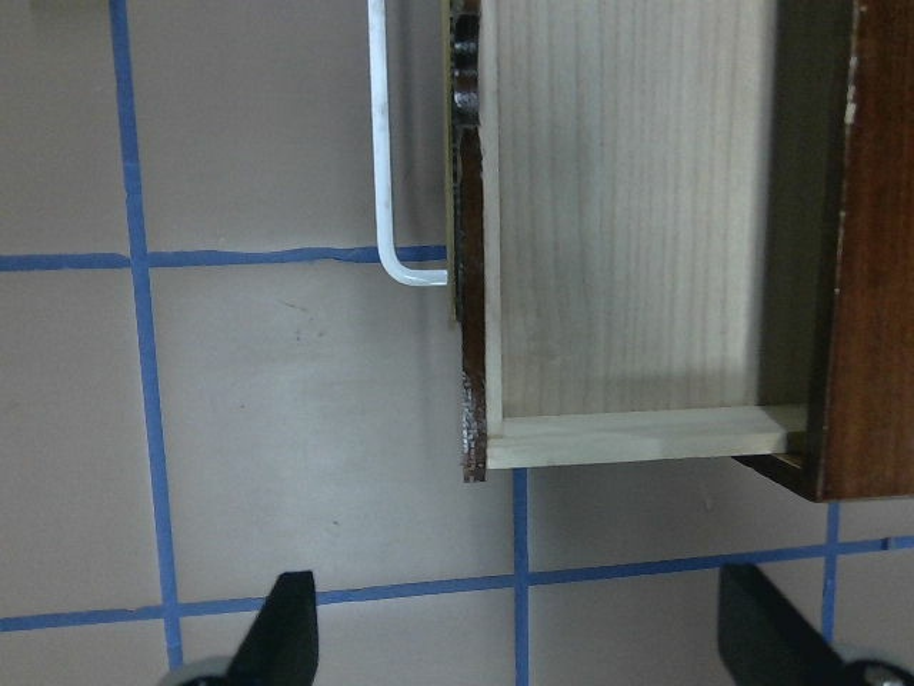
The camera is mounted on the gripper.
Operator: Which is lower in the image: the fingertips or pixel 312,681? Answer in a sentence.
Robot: In the image, pixel 312,681 appears lower than the fingertips.
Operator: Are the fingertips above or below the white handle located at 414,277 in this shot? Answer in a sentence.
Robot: The fingertips appear below the white handle located at 414,277 in the shot.
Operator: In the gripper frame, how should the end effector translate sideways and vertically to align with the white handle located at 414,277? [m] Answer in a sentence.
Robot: It's 0.042 meters left and 0.072 meters up in the gripper's frame.
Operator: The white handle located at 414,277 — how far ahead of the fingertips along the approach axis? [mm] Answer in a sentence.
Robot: In the gripper's forward direction, the gap from the tips to the white handle located at 414,277 measures 270 millimeters.
